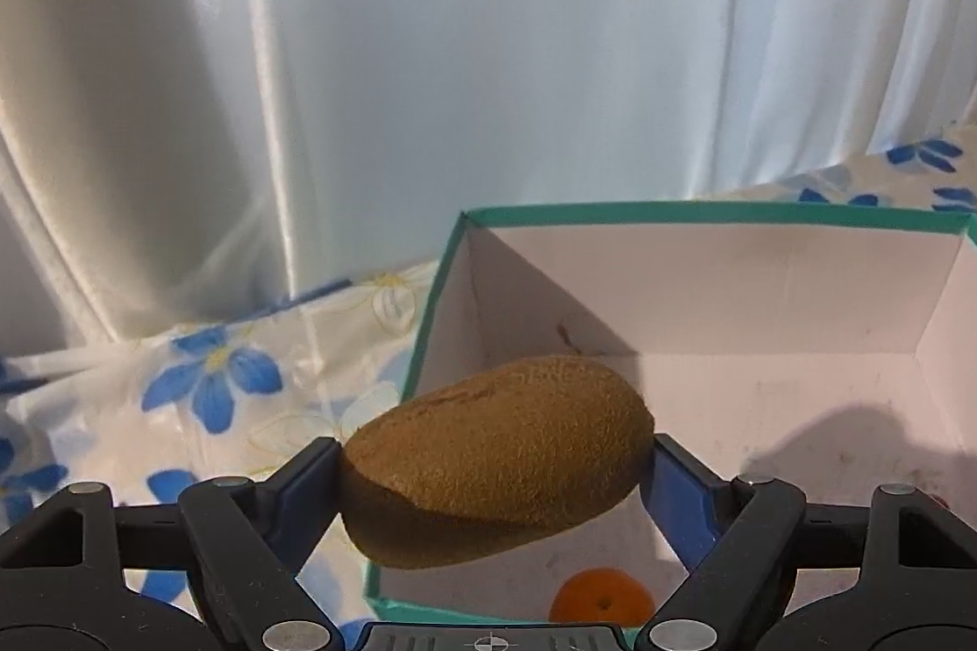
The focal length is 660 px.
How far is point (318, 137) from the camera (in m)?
0.351
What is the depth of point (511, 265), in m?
0.349
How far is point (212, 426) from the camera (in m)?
0.367
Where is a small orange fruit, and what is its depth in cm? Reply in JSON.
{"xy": [602, 596], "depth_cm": 24.3}
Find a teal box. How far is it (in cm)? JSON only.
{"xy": [751, 217], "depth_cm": 31.0}
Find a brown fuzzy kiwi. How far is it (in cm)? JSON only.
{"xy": [498, 464], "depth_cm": 12.0}
